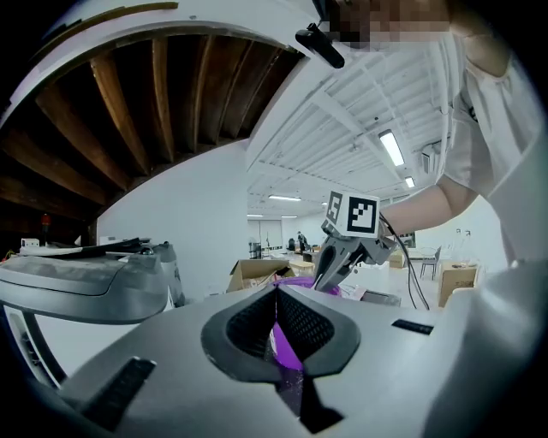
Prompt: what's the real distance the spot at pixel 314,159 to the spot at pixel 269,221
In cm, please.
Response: roughly 336.0 cm

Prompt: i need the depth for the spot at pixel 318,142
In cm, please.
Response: The depth is 195.4 cm.

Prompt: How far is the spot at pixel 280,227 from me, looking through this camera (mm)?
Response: I'd say 5633 mm.

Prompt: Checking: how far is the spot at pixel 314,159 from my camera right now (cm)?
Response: The depth is 248.4 cm.

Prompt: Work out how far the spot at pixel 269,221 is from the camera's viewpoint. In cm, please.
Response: Approximately 538.4 cm.

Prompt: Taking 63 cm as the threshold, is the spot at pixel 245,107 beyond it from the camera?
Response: Yes.

